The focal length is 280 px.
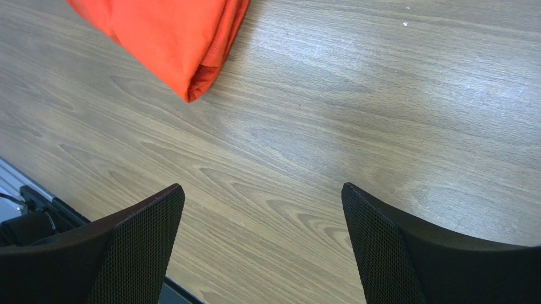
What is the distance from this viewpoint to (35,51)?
424mm

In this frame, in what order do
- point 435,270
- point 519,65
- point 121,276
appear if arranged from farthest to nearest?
point 519,65 → point 121,276 → point 435,270

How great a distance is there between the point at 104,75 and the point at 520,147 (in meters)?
0.444

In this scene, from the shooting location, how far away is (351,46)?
0.226m

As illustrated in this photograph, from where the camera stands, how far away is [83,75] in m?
0.385

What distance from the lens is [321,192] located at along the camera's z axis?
263 millimetres

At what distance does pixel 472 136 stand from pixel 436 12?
0.308ft

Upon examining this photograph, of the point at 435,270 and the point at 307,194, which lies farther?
the point at 307,194

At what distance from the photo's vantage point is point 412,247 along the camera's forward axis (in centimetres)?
7.5

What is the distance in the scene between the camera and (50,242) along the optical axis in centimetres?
7.4

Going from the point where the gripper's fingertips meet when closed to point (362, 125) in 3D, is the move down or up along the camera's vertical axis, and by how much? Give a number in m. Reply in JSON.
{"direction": "up", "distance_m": 0.044}

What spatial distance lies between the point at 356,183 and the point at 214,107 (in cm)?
16.5

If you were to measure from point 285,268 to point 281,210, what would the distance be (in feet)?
0.220

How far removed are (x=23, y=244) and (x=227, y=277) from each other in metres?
0.363

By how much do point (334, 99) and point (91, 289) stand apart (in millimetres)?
214

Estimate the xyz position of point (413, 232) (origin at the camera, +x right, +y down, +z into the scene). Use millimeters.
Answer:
(42, 23, 80)

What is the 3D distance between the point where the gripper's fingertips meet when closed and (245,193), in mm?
157

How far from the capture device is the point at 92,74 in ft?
1.230

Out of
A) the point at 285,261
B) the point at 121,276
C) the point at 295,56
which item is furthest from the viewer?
the point at 285,261

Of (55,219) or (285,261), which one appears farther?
(55,219)

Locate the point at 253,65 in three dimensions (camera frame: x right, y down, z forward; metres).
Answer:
(-0.017, -0.086, 0.268)

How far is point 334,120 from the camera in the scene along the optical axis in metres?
0.244

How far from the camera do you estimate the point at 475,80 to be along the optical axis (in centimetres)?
19.5

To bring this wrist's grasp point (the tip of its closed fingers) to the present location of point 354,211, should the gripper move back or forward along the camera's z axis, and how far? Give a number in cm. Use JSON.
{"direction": "back", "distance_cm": 2.3}

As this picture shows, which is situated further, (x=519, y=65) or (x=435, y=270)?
(x=519, y=65)

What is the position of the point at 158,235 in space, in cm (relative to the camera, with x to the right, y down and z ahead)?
(-4.8, 3.5, 11.7)

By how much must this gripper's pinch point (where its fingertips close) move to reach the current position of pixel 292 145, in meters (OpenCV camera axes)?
(0.025, -0.028, 0.118)
